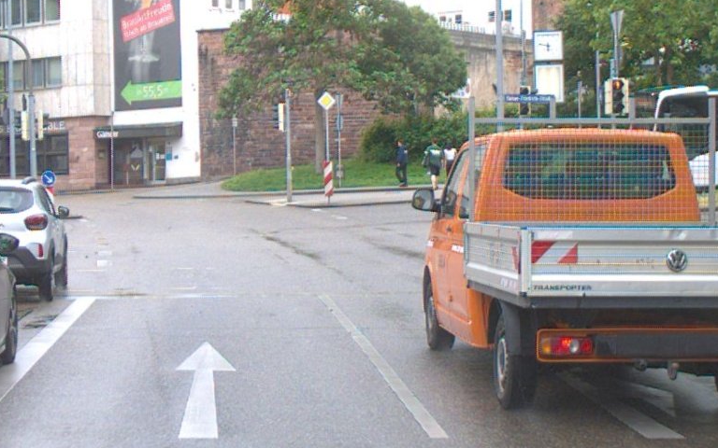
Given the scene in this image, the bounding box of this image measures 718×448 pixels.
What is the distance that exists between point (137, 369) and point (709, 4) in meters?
30.4

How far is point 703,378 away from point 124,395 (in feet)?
13.4

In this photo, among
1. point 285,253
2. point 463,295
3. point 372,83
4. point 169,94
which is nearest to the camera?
point 463,295

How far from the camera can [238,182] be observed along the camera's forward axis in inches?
2499

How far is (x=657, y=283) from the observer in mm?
9234

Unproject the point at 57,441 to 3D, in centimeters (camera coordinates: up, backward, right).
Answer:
(-125, -905, -182)

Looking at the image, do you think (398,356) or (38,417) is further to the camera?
(398,356)

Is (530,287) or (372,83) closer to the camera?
(530,287)

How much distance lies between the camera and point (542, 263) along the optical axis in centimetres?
927

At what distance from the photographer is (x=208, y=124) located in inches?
3006

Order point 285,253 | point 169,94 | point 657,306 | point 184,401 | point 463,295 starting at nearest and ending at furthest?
point 657,306 < point 184,401 < point 463,295 < point 285,253 < point 169,94

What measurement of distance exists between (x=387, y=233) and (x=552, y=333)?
23264mm

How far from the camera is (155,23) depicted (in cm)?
7849

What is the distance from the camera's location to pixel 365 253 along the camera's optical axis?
91.2 feet

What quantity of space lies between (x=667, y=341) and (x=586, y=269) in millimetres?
673

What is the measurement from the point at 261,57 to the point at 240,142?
11.9 metres

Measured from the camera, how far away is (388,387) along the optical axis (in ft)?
37.2

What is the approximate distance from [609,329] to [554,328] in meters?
1.22

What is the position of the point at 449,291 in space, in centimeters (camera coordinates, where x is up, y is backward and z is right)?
(-56, -1323, 78)

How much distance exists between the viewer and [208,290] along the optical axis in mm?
20049

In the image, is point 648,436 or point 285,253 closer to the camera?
point 648,436

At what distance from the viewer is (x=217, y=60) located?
2999 inches

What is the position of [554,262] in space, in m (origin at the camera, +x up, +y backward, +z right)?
(-0.21, -8.88, 1.13)
